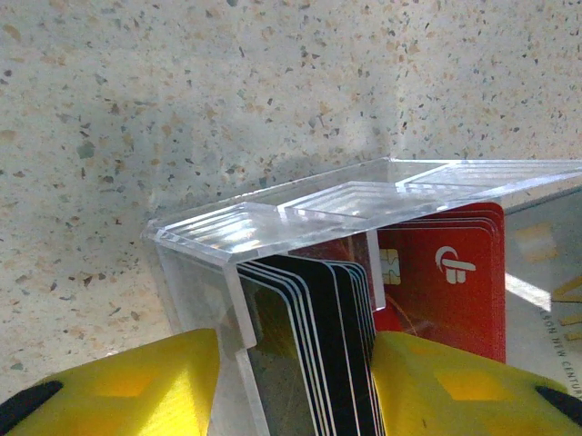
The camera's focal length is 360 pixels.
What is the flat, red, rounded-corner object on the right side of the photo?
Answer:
A bank or payment card
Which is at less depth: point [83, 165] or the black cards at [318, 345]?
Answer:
the black cards at [318, 345]
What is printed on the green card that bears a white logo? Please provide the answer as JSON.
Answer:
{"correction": "The card bearing a white logo is red, not green.", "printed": "a white emblem with a curved stroke"}
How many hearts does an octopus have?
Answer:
Three hearts
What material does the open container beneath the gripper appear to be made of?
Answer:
It appears to be made of clear, transparent plastic.
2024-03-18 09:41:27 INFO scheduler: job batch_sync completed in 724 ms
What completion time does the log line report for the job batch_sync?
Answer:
The job batch_sync completed in 724 ms.
